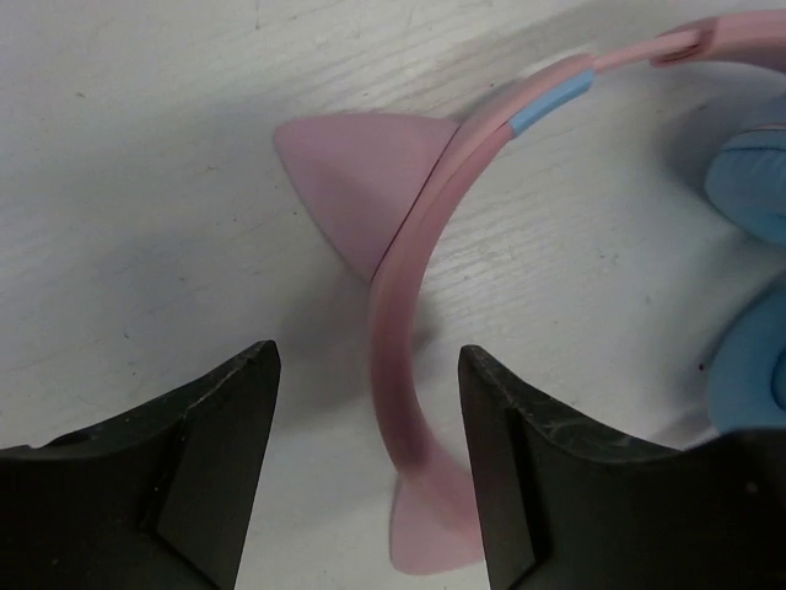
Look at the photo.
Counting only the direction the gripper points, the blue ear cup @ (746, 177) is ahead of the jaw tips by 3.6 cm.
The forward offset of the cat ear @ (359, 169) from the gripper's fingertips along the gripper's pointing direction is 3.8 cm.
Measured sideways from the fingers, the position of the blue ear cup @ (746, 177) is 11.2 cm to the right.
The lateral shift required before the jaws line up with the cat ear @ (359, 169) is 0.2 cm to the left.
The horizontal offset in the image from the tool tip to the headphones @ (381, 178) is 0.4 cm to the right.
